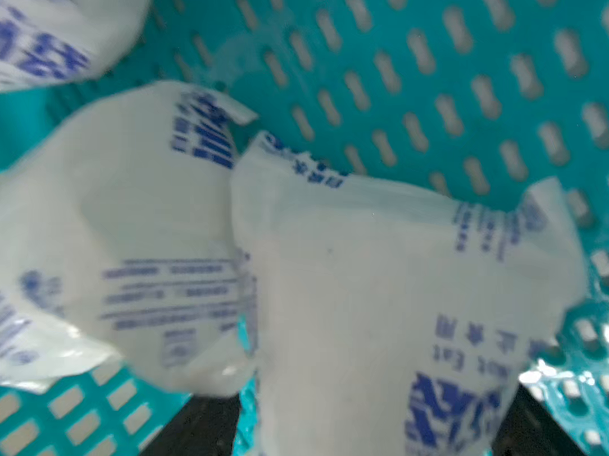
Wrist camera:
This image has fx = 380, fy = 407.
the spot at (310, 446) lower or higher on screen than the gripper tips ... Lower.
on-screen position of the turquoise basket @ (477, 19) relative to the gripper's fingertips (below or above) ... Above.
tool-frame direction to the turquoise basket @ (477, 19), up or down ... Up.
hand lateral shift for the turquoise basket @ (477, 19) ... 25 millimetres to the right.
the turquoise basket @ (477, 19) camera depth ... 79 millimetres.
